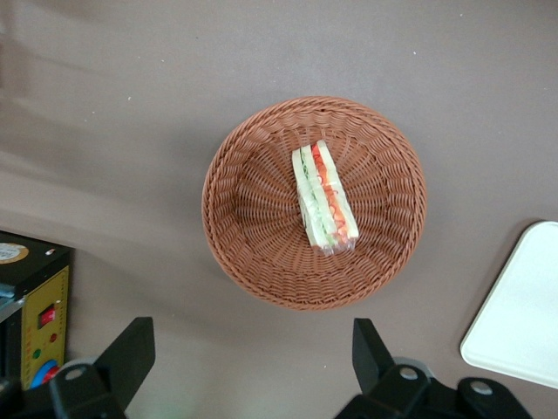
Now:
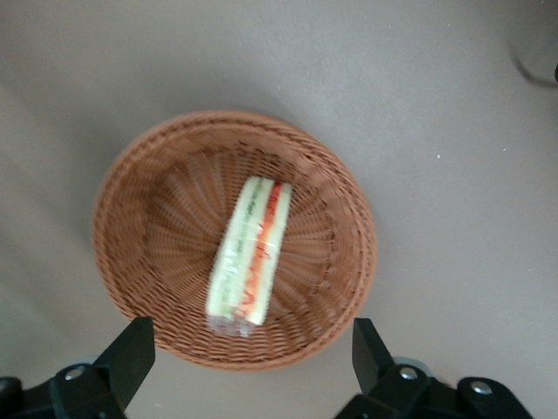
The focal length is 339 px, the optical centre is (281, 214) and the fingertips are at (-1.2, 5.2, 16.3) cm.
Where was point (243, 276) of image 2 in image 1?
[327, 212]
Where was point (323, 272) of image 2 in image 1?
[384, 189]
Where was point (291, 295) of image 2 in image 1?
[373, 220]
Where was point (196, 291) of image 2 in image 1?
[303, 258]
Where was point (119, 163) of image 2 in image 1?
[206, 194]
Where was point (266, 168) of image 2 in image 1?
[299, 139]
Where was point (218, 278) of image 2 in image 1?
[311, 223]
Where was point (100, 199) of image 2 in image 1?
[207, 226]
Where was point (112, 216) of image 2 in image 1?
[219, 235]
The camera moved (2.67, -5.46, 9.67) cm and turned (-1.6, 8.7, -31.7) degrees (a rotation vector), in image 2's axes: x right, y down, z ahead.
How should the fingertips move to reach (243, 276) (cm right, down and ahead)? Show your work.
Same point in image 1: (327, 212)
Lens distortion: small
With the camera's turn undone = (327, 212) rotated by (1.6, -8.7, 31.7) degrees = (275, 213)
Disparity in y = 213 - 276 = -63 px
Pixels from centre = 213 - 214 = -1 px
Depth = (focal length × move down - pixels from centre × move ahead) / disparity = (339 × (-5.46) - (-1) × 9.67) / (-63) = (-1850.94 - (-9.67)) / (-63) = -1841.27 / (-63) = 29.2 cm
Right of the camera = (x - centre x) × depth / focal length = (243 - 281) × 29.2 / 339 = -3.3 cm
Down from the camera = (y - centre y) × depth / focal length = (276 - 214) × 29.2 / 339 = 5.3 cm
Offset = (right, down, depth) - fingertips = (-3.3, 5.3, 29.2) - (-1.2, 5.2, 16.3) = (-2.1, 0.1, 12.9) cm
Between the fingers? no
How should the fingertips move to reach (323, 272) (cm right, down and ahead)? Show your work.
Same point in image 1: (384, 189)
Lens distortion: small
With the camera's turn undone = (384, 189) rotated by (1.6, -8.7, 31.7) degrees = (333, 223)
Disparity in y = 223 - 272 = -49 px
Pixels from centre = 223 - 214 = 9 px
Depth = (focal length × move down - pixels from centre × move ahead) / disparity = (339 × (-5.46) - 9 × 9.67) / (-49) = (-1850.94 - 87.03) / (-49) = -1937.97 / (-49) = 39.6 cm
Right of the camera = (x - centre x) × depth / focal length = (323 - 281) × 39.6 / 339 = 4.9 cm
Down from the camera = (y - centre y) × depth / focal length = (272 - 214) × 39.6 / 339 = 6.8 cm
Offset = (right, down, depth) - fingertips = (4.9, 6.8, 39.6) - (-1.2, 5.2, 16.3) = (6.1, 1.6, 23.3) cm
Between the fingers? no
